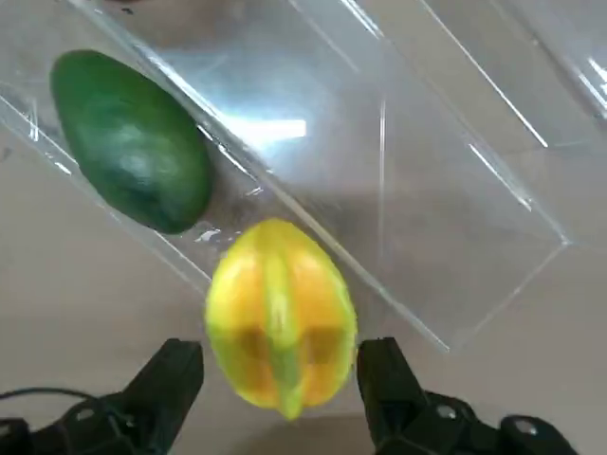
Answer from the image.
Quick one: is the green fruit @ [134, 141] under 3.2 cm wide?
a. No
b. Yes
a
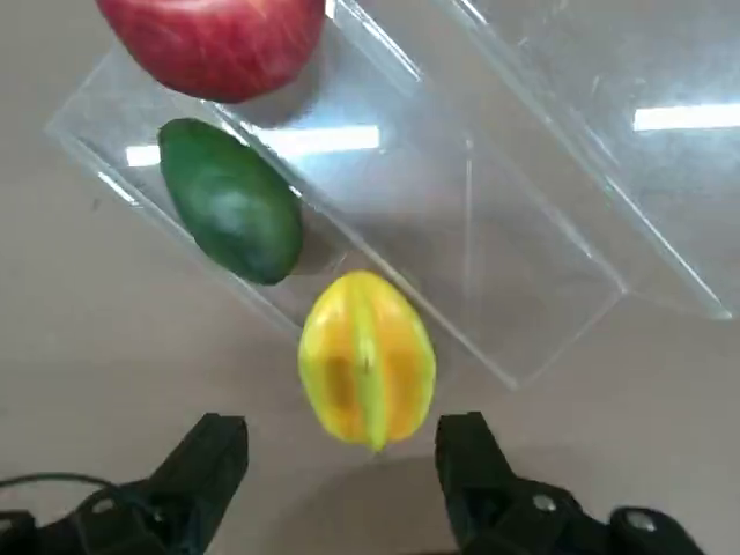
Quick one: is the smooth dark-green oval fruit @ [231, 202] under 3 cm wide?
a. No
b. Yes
a
